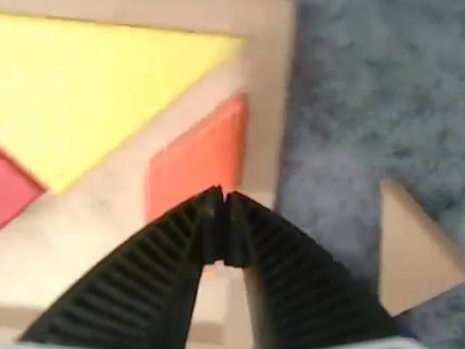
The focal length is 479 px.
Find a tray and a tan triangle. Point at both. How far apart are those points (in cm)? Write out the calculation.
Tray: pixel (276, 84), depth ≈ 12.0 cm
Tan triangle: pixel (417, 248), depth ≈ 13.4 cm
Difference across the image ≈ 6.0 cm
Depth difference = 13.4 − 12.0 = 1.4 cm
Distance = √(difference across the image² + depth difference²) = √(6.0² + 1.4²) = 6.2 cm
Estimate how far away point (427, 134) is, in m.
0.133
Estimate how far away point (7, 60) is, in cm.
11.7
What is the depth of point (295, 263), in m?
0.098
